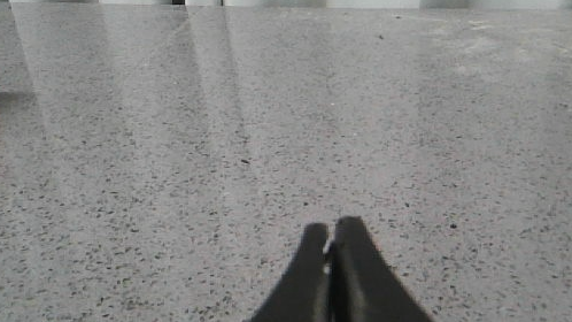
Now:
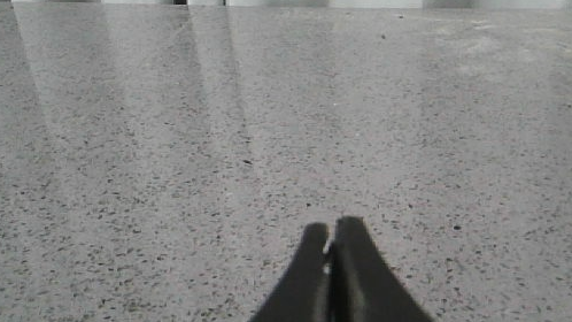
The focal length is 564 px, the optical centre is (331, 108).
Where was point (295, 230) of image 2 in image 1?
[292, 229]
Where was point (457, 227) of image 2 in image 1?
[453, 225]
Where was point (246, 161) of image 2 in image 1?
[244, 161]
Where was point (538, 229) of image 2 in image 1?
[533, 227]
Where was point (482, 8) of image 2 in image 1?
[479, 8]
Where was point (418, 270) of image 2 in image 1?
[415, 269]
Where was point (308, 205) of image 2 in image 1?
[305, 204]
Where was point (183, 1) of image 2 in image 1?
[181, 2]
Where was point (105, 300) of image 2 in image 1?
[103, 299]
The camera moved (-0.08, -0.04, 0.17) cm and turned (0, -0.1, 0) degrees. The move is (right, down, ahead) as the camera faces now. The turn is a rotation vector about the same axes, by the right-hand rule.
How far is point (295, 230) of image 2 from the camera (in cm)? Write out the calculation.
Match in image 1: (292, 229)
Lens distortion: small
Without the rotation = (292, 229) rotated by (0, 0.1, 0) degrees = (293, 229)
Disparity in x = 293 - 295 = -2 px, too small to triangulate
Estimated depth ≈ 26.8 cm
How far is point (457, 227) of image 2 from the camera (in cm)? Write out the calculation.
Match in image 1: (453, 225)
Lens distortion: small
Without the rotation = (453, 225) rotated by (0, 0.1, 0) degrees = (454, 225)
Disparity in x = 454 - 457 = -3 px, too small to triangulate
Estimated depth ≈ 27.0 cm
